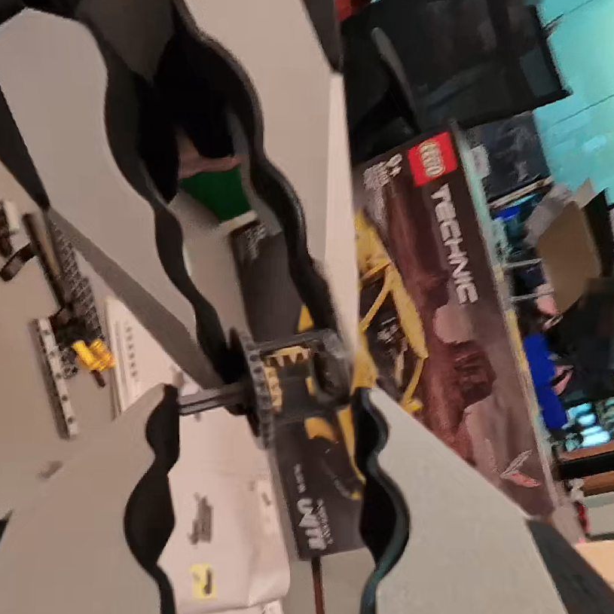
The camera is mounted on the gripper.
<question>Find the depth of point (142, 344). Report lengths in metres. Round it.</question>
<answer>0.52 metres</answer>
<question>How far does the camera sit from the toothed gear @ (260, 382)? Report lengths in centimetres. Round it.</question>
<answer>13 centimetres</answer>
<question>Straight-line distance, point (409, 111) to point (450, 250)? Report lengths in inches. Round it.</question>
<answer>33 inches</answer>
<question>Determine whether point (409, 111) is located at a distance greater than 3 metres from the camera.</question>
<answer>no</answer>
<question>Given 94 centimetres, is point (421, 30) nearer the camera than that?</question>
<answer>no</answer>
